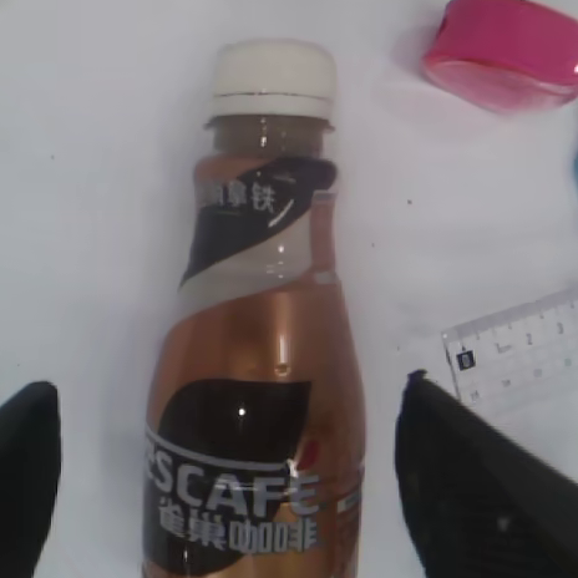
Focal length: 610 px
You point straight at the coffee at pixel (257, 358) after moving 0.7 cm to the right and 0.3 cm up.
Measured along the approach axis, the fingertips are short of the coffee at pixel (257, 358) by 2.0 cm.
